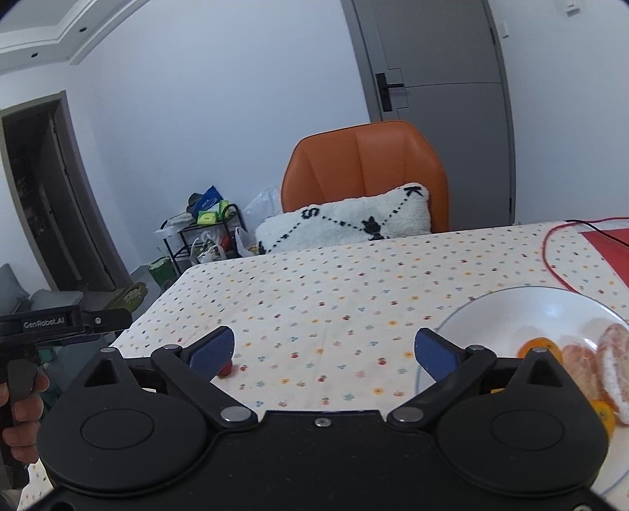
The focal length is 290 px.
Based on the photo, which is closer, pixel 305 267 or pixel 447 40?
pixel 305 267

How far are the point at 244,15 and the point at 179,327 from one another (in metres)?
1.928

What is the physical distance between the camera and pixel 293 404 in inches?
9.11

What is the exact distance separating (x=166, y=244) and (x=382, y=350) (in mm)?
2164

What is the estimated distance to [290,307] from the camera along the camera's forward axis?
0.362 m

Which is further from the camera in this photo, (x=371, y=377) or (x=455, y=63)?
(x=455, y=63)

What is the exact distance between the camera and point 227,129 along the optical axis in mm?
1753

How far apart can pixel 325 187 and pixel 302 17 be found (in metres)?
1.317

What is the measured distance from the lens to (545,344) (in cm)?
16.6

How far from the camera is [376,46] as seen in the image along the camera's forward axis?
4.361 feet

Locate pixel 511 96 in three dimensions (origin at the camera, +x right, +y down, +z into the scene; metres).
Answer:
(1.105, -0.957, 1.252)

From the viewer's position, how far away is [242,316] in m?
0.367

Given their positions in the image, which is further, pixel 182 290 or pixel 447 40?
pixel 447 40

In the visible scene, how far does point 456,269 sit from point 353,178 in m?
0.574

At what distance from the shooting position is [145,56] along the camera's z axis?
151.4cm

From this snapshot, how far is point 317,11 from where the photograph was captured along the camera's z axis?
4.171ft

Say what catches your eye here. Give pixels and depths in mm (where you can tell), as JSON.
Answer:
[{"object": "white plate", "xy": [522, 309], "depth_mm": 222}, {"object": "red fruit", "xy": [225, 370]}]

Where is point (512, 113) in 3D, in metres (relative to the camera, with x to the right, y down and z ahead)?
(1.132, -0.871, 1.321)
